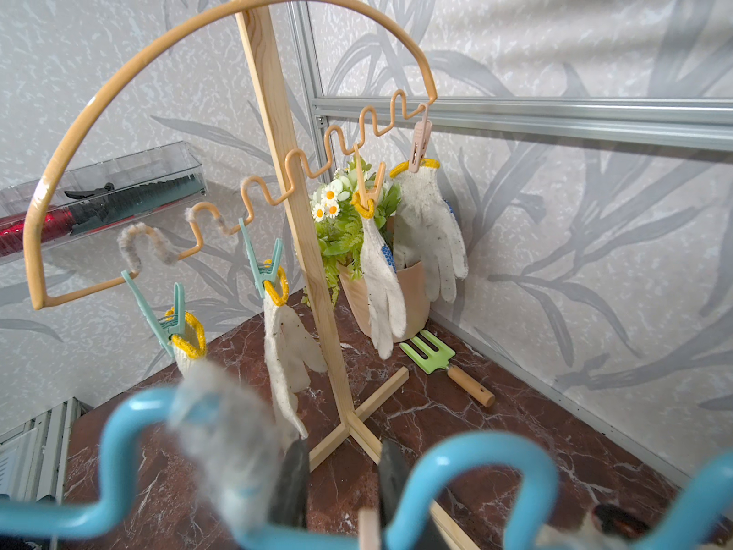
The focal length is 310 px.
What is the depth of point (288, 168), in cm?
27.7
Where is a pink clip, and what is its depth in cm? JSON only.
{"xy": [422, 127], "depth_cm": 37.8}
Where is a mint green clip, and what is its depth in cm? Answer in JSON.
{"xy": [263, 272], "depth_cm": 29.0}
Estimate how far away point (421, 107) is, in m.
0.364
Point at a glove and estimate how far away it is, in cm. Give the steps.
Pixel: (428, 239)
Endpoints: (412, 173), (439, 295)
Span in the image = sqrt((439 - 412)^2 + (295 - 173)^2) = 125 px
True span: about 19.3 cm
Depth = focal length * true span / span in the image = 310 * 19.3 / 125 = 47.9 cm
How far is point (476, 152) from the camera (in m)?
0.462
